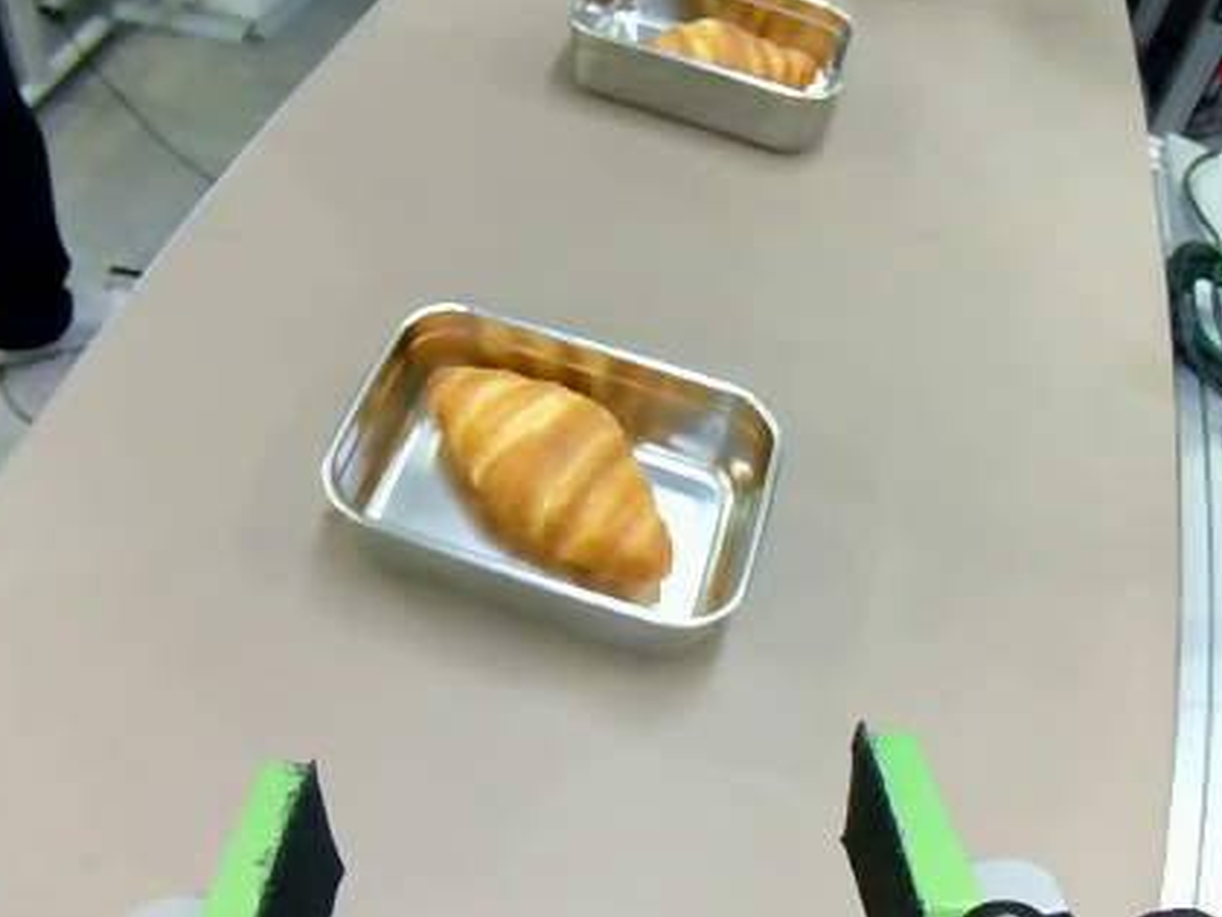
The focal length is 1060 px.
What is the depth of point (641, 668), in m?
0.460
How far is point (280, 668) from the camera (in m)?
0.441
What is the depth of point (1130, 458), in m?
0.557
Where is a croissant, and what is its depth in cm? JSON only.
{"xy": [545, 458], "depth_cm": 46.7}
